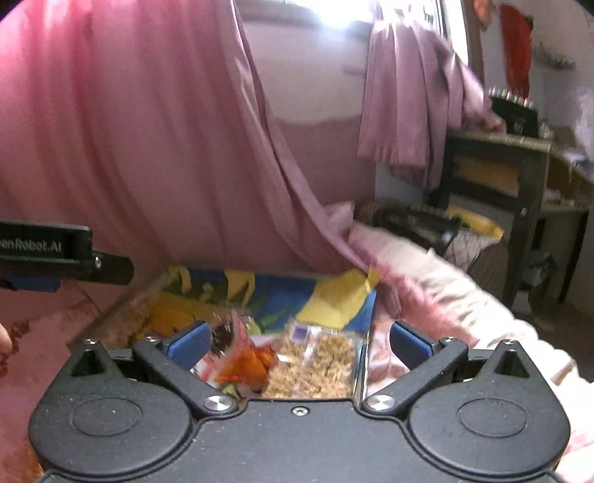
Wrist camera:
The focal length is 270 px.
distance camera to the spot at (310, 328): 27.3 centimetres
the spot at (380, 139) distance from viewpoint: 63.9 centimetres
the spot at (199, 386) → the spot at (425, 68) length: 77.9 centimetres
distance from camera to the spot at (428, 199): 76.3 centimetres
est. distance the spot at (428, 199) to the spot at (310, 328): 66.6 centimetres
